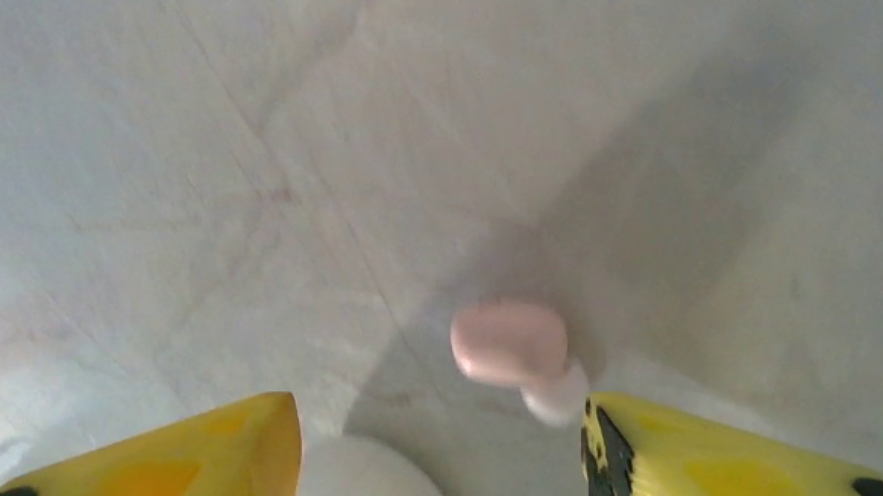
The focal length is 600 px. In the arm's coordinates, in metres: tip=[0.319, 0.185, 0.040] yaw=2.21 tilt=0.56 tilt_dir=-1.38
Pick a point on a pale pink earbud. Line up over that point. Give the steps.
Pale pink earbud: at (505, 342)
Where the gripper would land: (503, 355)
Gap right in the image ≈ 0.000 m
Gap up in the image ≈ 0.001 m
Image right, in the arm's axes = (cos(yaw), sin(yaw)) = (cos(2.21), sin(2.21)) = (-0.597, 0.803)
Image up, in the arm's axes = (-sin(yaw), cos(yaw)) = (-0.803, -0.597)
Move = gap right · image right + gap up · image up = 0.000 · (-0.597, 0.803) + 0.001 · (-0.803, -0.597) = (-0.001, -0.001) m
Target = tip + move = (0.319, 0.185) + (-0.001, -0.001) = (0.318, 0.184) m
Distance to move = √((-0.001)² + (-0.001)²) = 0.001 m
Lined up already (within 0.02 m)? 0.001 < 0.02, so yes
